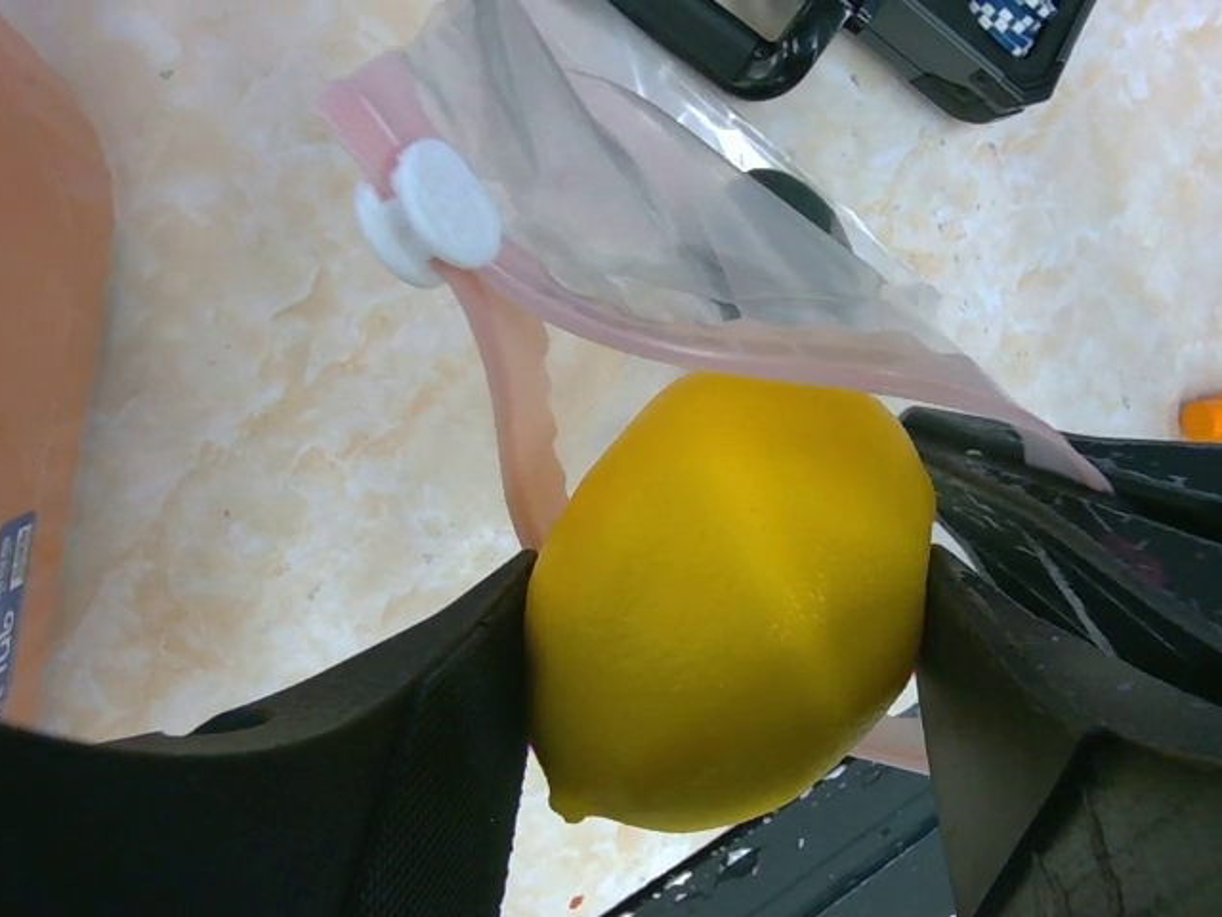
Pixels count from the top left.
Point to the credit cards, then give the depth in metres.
Not found
